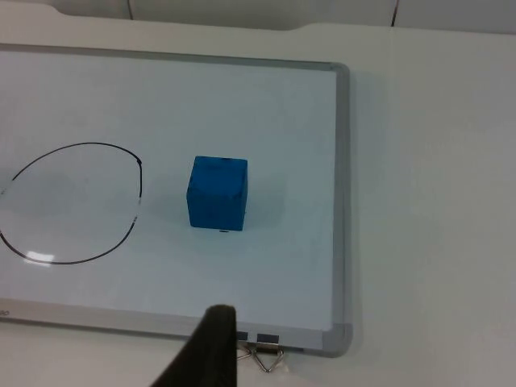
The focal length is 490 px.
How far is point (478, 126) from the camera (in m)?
0.567
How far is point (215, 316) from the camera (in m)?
0.109
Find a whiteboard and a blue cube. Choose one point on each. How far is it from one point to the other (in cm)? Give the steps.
Whiteboard: at (105, 129), depth ≈ 56.0 cm
Blue cube: at (218, 187), depth ≈ 43.1 cm
Difference across the image ≈ 15.5 cm
Depth difference = 56.0 − 43.1 = 12.9 cm
Straight-line distance = √(difference across the image² + depth difference²) = √(15.5² + 12.9²) = 20.2 cm
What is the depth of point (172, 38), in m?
0.691
